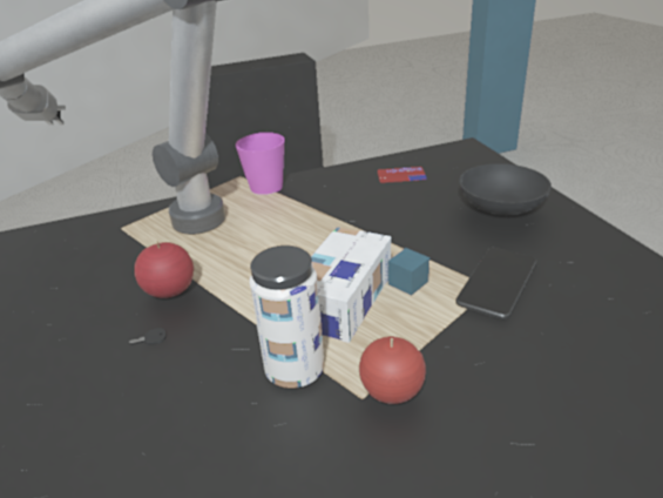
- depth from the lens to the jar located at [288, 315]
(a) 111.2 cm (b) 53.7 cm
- b
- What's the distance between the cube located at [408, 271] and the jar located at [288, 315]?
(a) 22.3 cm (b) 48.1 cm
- a
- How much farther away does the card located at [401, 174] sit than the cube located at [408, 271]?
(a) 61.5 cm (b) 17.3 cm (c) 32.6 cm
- c
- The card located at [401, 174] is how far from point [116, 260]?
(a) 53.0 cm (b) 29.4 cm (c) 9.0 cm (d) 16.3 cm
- a
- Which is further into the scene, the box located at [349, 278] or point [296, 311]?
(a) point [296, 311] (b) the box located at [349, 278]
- b
